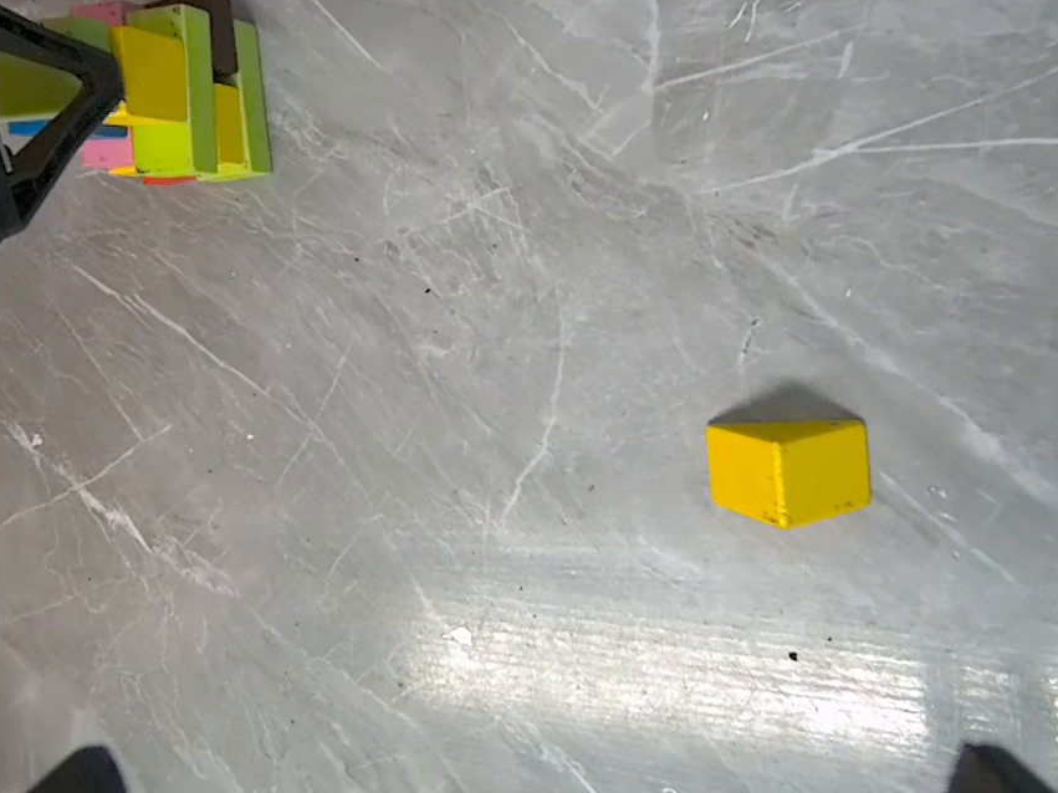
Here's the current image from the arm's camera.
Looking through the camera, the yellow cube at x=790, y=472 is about 27.7 cm away.
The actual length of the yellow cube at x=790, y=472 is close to 5.4 cm.
